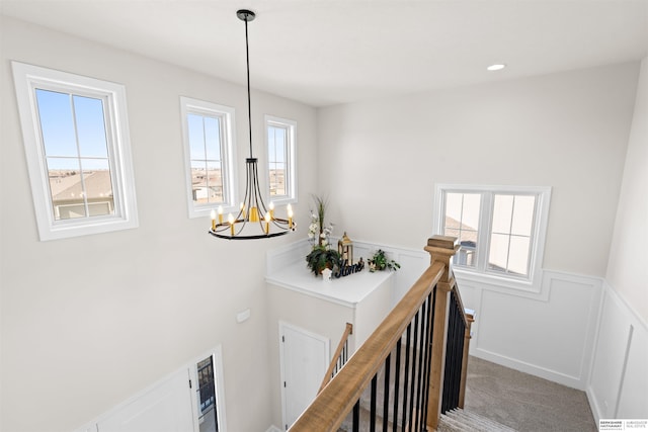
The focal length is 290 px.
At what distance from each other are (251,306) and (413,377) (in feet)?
10.1

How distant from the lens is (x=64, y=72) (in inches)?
88.4

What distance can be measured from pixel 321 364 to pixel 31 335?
9.72 ft

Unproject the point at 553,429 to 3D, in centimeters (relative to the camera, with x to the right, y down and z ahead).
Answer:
(227, 212, 288)

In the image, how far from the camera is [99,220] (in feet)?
8.55

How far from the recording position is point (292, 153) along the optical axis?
14.7 feet

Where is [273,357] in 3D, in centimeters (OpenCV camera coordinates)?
(-74, 209, 429)

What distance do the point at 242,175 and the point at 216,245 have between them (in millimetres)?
920

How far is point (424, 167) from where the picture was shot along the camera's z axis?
3984 millimetres

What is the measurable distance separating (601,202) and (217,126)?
4296mm

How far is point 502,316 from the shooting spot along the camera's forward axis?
3.70m

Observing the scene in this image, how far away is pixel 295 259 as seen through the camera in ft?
15.3

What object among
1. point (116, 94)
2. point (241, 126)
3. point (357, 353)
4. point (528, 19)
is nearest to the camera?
point (357, 353)

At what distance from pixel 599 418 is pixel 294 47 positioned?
4548 millimetres

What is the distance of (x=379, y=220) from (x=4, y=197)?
12.9ft

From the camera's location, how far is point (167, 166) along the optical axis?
2.94 meters

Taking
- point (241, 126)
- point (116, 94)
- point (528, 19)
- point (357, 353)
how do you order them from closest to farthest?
point (357, 353) < point (528, 19) < point (116, 94) < point (241, 126)

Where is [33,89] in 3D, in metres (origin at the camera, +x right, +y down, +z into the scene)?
(-2.19, -0.96, 2.20)

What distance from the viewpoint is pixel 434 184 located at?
3926 millimetres

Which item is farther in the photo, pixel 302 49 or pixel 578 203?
pixel 578 203

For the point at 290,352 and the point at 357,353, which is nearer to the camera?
the point at 357,353

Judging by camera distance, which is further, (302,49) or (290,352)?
(290,352)

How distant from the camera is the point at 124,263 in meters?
2.71
